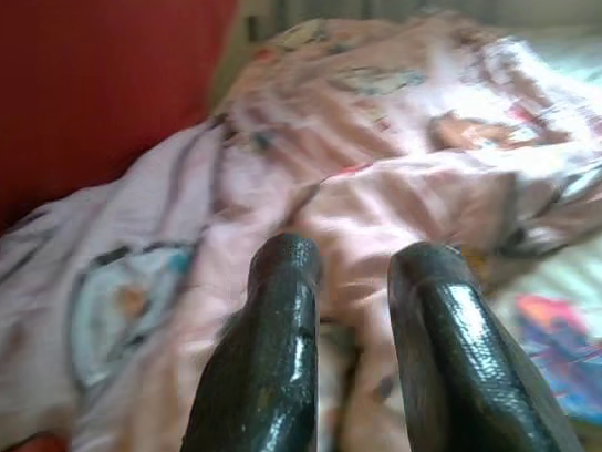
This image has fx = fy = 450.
Query: What's the range from the camera to the spot at pixel (73, 248) in inches?
Result: 16.5
Query: Guess how far the spot at pixel (324, 413) is from the lens. In inches, please.
Result: 12.4
Query: depth from camera for the spot at pixel (561, 307)
In inches, please.
Result: 16.6
Query: In terms of depth, which comes first from the camera: the spot at pixel (380, 167) or the spot at pixel (247, 314)?
Result: spot at pixel (247, 314)
Query: Estimate the distance from the camera to the spot at pixel (68, 205). In inches, please.
Result: 18.8
Query: How far do you reckon the spot at pixel (68, 205) is from the spot at pixel (589, 332) in inches?
Result: 20.7
